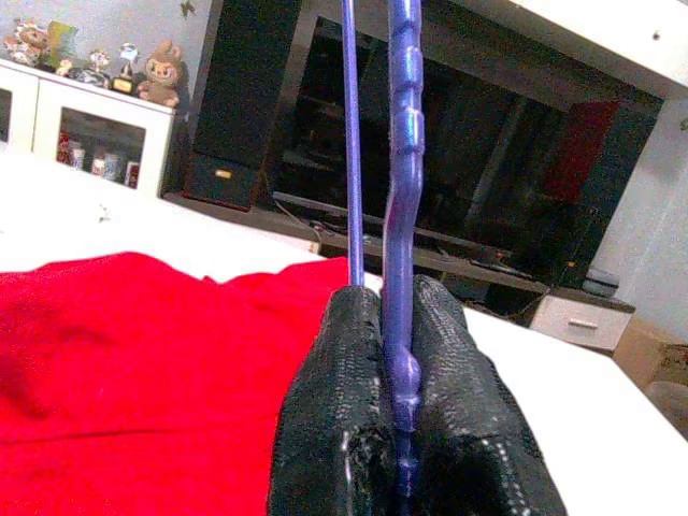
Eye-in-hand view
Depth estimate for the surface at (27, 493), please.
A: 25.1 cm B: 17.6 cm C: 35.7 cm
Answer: B
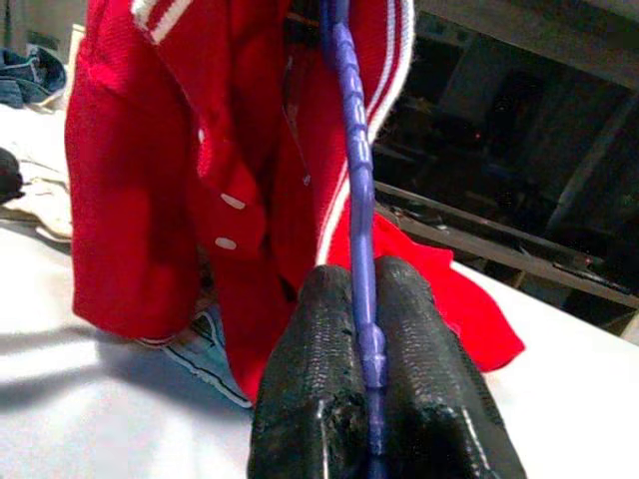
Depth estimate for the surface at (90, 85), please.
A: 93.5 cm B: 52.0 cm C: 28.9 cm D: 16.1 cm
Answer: D
